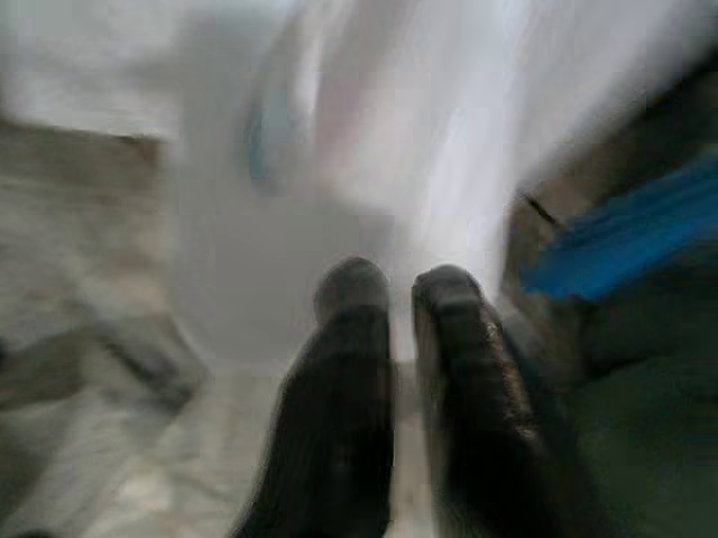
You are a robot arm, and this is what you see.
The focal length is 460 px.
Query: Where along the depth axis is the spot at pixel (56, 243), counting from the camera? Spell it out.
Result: Eighty-four centimetres
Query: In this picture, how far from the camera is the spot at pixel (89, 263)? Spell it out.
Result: Eighty-four centimetres
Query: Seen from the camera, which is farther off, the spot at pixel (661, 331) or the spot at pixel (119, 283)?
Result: The spot at pixel (661, 331)
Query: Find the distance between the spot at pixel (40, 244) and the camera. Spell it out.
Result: Eighty-three centimetres
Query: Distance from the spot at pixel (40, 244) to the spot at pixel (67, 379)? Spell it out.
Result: Twenty-five centimetres
